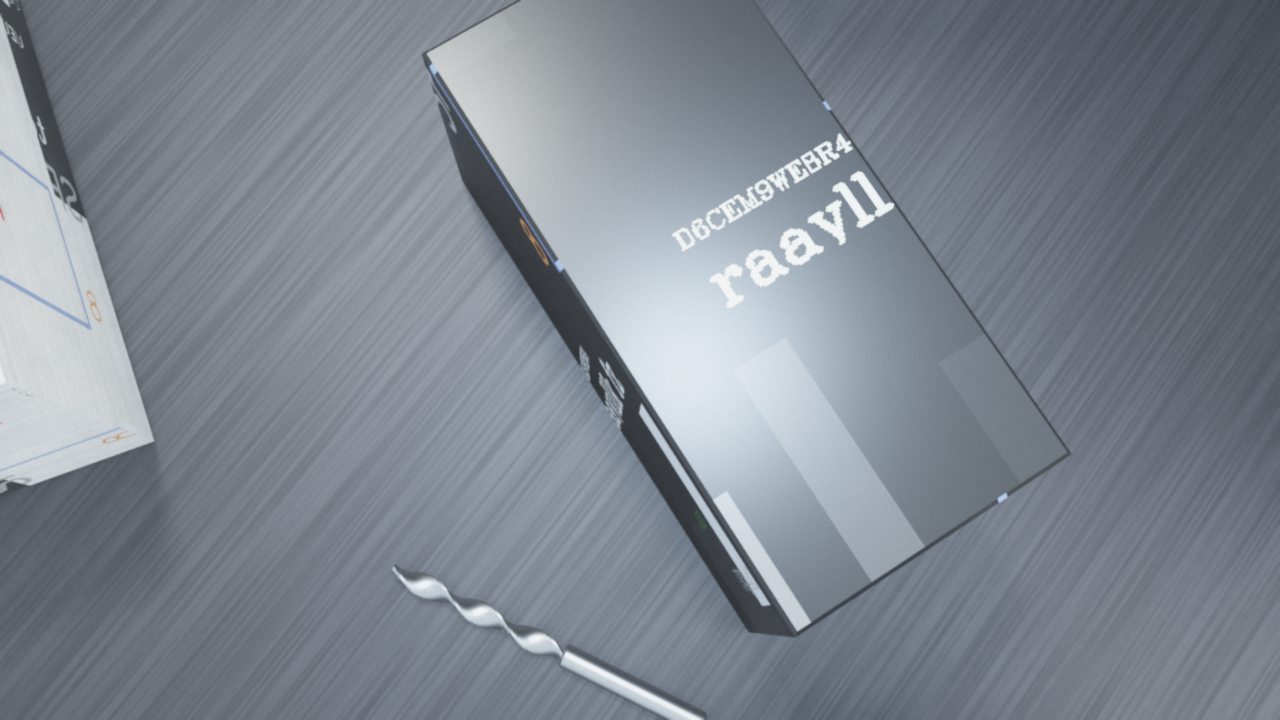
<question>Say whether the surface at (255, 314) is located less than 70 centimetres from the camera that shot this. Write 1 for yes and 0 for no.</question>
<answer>1</answer>
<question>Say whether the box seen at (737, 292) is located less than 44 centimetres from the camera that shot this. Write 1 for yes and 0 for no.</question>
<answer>1</answer>
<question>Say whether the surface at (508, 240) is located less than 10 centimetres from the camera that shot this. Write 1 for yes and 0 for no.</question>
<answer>0</answer>
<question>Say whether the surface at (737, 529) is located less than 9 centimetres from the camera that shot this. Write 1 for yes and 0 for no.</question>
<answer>0</answer>
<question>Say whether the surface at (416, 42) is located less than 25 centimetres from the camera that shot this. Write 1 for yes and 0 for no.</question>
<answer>0</answer>
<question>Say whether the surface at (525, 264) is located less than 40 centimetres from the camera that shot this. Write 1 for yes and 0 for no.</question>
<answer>1</answer>
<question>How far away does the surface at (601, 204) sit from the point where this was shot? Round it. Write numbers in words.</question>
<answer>Twenty-three centimetres.</answer>
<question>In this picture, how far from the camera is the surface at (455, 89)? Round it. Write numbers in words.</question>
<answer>Twenty-three centimetres.</answer>
